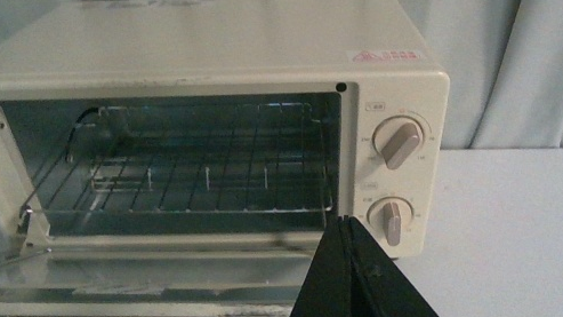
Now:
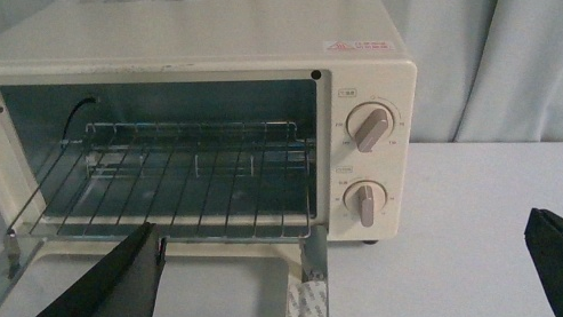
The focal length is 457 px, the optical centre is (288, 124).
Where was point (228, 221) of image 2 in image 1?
[244, 240]
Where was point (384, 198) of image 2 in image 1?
[410, 215]
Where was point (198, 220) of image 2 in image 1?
[209, 236]
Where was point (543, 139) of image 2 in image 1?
[562, 144]
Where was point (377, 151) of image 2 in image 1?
[405, 167]
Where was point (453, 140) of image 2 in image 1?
[470, 146]
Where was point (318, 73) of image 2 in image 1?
[343, 86]
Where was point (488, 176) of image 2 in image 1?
[508, 185]
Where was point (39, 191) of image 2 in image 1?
[43, 211]
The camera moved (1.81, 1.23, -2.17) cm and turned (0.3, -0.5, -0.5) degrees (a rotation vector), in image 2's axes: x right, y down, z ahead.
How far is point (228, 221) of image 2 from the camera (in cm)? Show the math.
Match in image 1: (244, 240)
Lens distortion: small
Without the rotation = (244, 240) rotated by (-0.3, 0.5, 0.5) degrees = (247, 242)
Parallax in y = 242 - 221 = 21 px
Pixels from centre = 242 - 124 = 118 px
Depth = (focal length × move down - pixels from centre × move ahead) / parallax = (457 × 1.23 - 118 × (-2.17)) / 21 = (562.11 - (-256.06)) / 21 = 818.17 / 21 = 39.0 cm
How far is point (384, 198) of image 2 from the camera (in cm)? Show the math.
Match in image 1: (410, 215)
Lens distortion: small
Without the rotation = (410, 215) rotated by (-0.3, 0.5, 0.5) degrees = (414, 219)
Parallax in x = 414 - 384 = 30 px
Pixels from centre = 414 - 288 = 126 px
Depth = (focal length × move right - pixels from centre × move ahead) / parallax = (457 × 1.81 - 126 × (-2.17)) / 30 = (827.17 - (-273.42)) / 30 = 1100.59 / 30 = 36.7 cm
